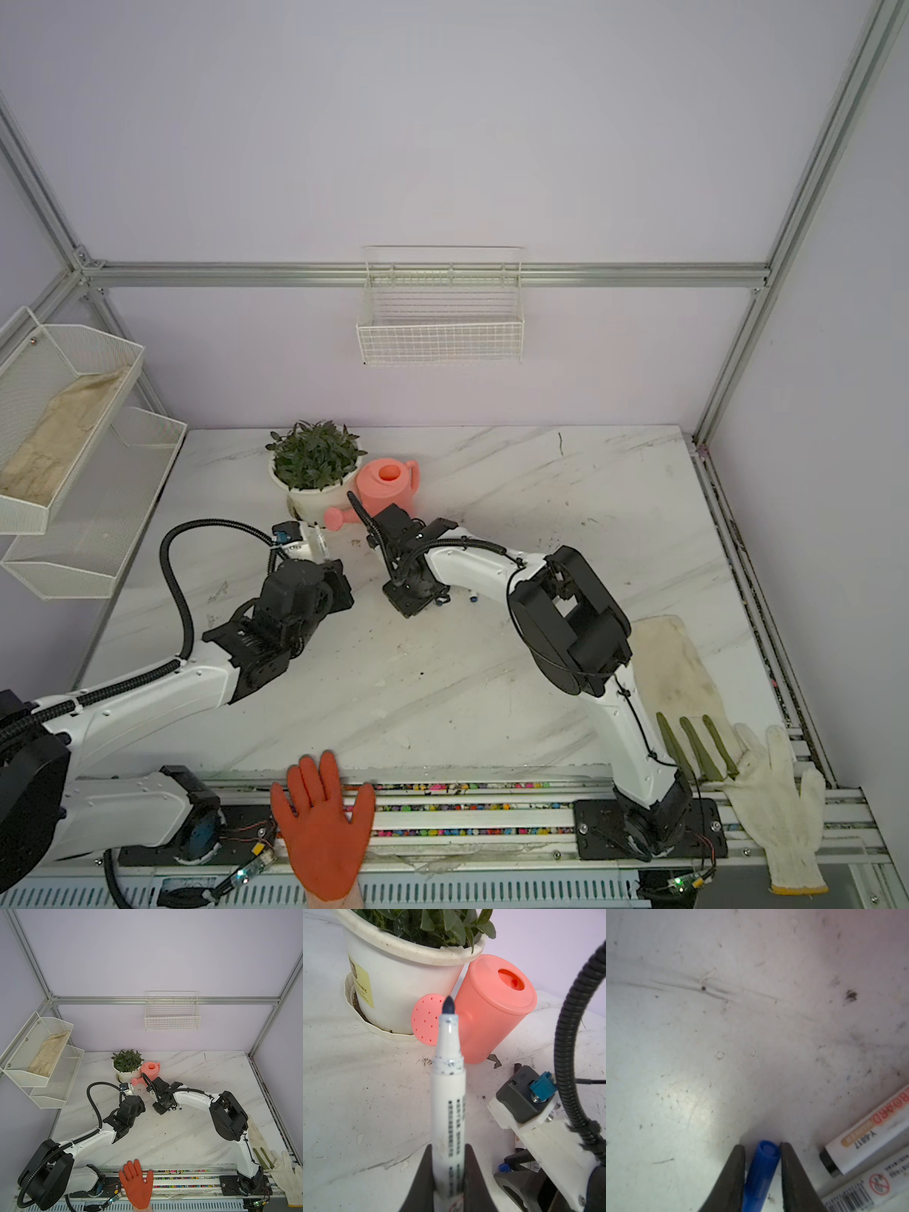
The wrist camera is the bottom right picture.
The short blue pen cap seen at column 762, row 1168 is located 0.3 inches from the end effector's fingertips.
